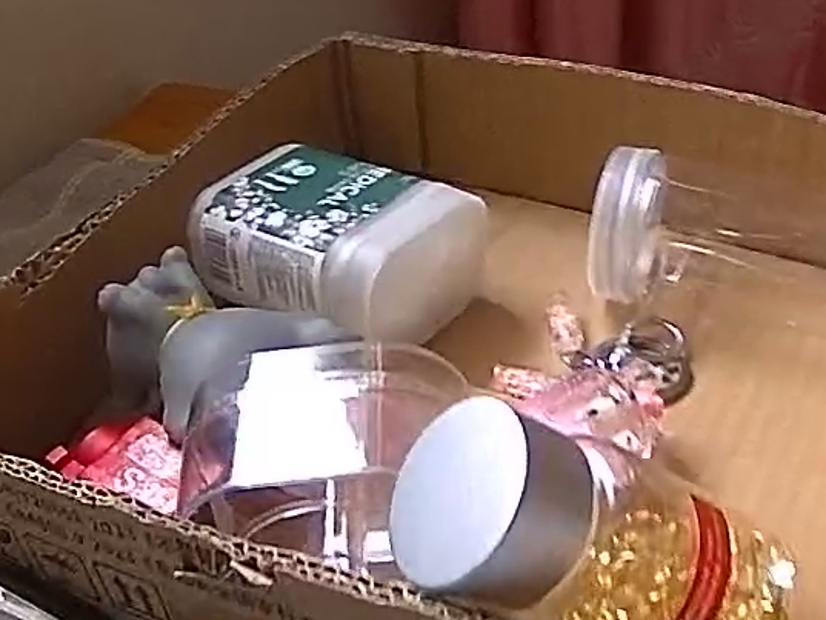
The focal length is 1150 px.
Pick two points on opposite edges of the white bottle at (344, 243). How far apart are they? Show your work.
Actual size ≈ 10.1 cm
Endpoints: (193, 205), (480, 277)
Apparent size = √((480 − 193)² + (277 − 205)²) = 296 px
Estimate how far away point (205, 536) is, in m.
0.235
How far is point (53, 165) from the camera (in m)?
0.501
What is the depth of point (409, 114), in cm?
44.1
